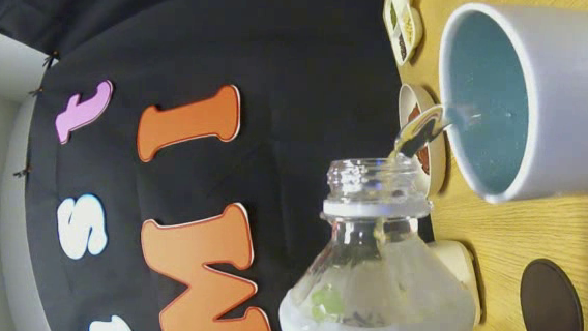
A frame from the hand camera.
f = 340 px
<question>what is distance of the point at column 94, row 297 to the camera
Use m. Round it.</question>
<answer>Looks like 0.80 m.</answer>
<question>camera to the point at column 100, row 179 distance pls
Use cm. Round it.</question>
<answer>The camera is 85 cm from the point at column 100, row 179.</answer>
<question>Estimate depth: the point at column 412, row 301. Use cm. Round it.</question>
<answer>7 cm, roughly.</answer>
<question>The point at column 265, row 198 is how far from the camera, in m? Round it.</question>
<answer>0.70 m.</answer>
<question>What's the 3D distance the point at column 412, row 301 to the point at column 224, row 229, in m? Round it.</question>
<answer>Roughly 0.66 m in a straight line.</answer>
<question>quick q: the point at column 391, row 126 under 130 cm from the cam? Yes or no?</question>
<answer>Yes.</answer>
